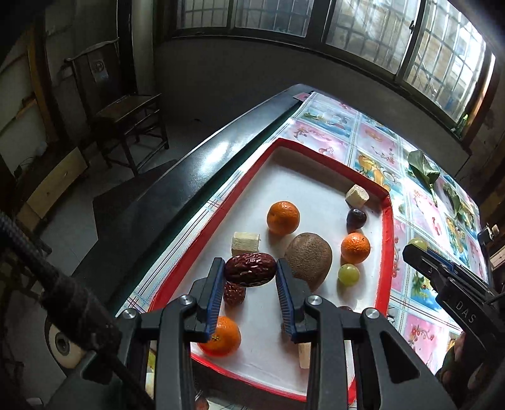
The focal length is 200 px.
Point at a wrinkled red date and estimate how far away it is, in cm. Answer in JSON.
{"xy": [246, 269], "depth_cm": 10.9}
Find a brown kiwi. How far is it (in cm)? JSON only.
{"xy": [309, 256], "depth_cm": 15.7}
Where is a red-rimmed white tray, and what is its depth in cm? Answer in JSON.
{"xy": [292, 172], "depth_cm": 26.8}
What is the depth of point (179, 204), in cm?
21.3
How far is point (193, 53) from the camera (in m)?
1.064
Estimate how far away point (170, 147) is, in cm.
138.7
